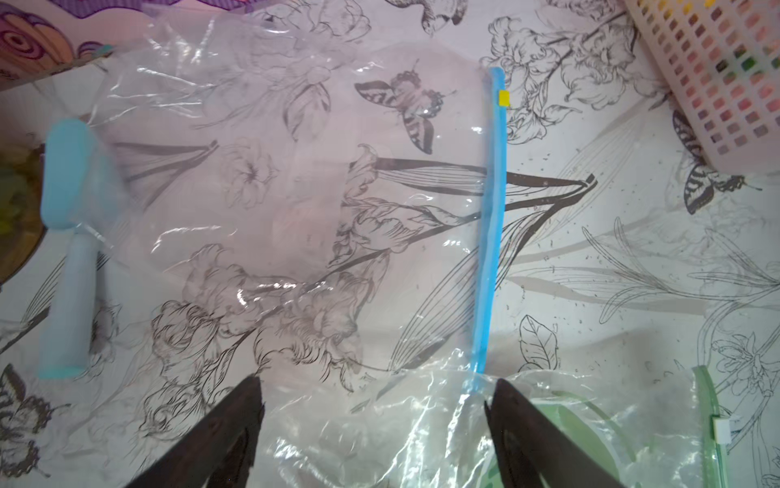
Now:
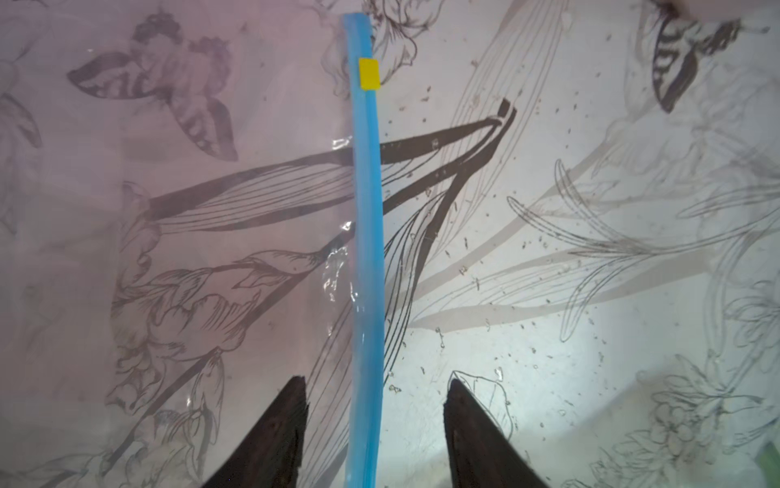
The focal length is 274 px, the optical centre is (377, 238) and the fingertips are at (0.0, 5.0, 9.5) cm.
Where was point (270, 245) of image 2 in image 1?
[436, 204]
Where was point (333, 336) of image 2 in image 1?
[459, 267]
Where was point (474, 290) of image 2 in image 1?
[550, 272]
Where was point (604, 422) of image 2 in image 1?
[618, 385]
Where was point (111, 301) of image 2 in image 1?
[338, 202]
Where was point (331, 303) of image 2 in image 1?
[462, 248]
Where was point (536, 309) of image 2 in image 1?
[587, 297]
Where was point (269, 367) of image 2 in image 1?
[416, 270]
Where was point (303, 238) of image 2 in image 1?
[456, 207]
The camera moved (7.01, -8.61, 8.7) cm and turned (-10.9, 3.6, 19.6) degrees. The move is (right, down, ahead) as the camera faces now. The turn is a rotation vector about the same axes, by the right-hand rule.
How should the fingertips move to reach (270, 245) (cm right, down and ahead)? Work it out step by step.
In image 1: (436, 204)
Lens distortion: small
Corrected for the turn = (436, 204) rotated by (10.9, -3.6, -19.6) degrees = (397, 135)
Disparity in x = 397 − 270 = 127 px
Pixels from centre = 397 − 377 = 20 px
Depth = (focal length × move right − pixels from centre × move ahead) ÷ disparity = (274 × 7.01 − 20 × 8.7) ÷ 127 = (1920.74 − 174) ÷ 127 = 1746.74 ÷ 127 = 13.8 cm
Right of the camera = (x − centre x) × depth ÷ focal length = (270 − 377) × 13.8 ÷ 274 = -5.4 cm
Down from the camera = (y − centre y) × depth ÷ focal length = (245 − 238) × 13.8 ÷ 274 = 0.4 cm
Offset = (right, down, depth) − fingertips = (-5.4, 0.4, 13.8) − (0.0, 5.0, 9.5) = (-5.4, -4.6, 4.3) cm
Is that point where the fingertips would close? no
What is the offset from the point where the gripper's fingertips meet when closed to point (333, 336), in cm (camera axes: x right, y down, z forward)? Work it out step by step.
In image 1: (459, 267)
Lens distortion: small
Corrected for the turn = (459, 267) rotated by (10.9, -3.6, -19.6) degrees = (437, 190)
Disparity in y = 190 − 336 = -146 px
Pixels from centre = 190 − 238 = -48 px
Depth = (focal length × move down − pixels from centre × move ahead) ÷ disparity = (274 × (-8.61) − (-48) × 8.7) ÷ (-146) = (-2359.14 − (-417.6)) ÷ (-146) = -1941.54 ÷ (-146) = 13.3 cm
Right of the camera ≈ -2.1 cm
Down from the camera ≈ 4.4 cm
Offset = (right, down, depth) − fingertips = (-2.1, 4.4, 13.3) − (0.0, 5.0, 9.5) = (-2.1, -0.6, 3.8) cm
Is that point where the fingertips would close? no
